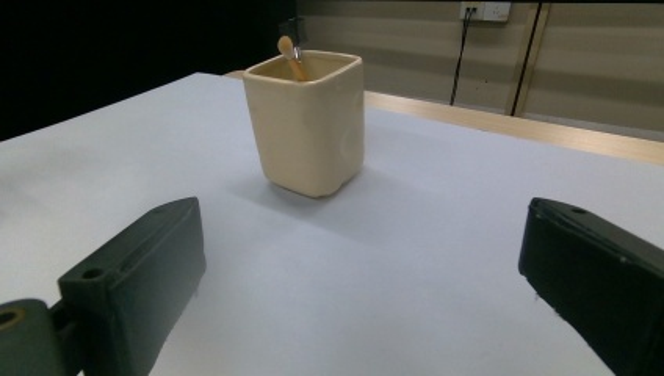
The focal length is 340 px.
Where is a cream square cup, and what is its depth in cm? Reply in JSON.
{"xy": [307, 121], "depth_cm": 26.3}
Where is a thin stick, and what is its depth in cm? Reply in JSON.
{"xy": [290, 54], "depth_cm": 22.7}
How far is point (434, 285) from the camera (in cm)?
22.9
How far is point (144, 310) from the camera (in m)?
0.066
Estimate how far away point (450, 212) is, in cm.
28.8
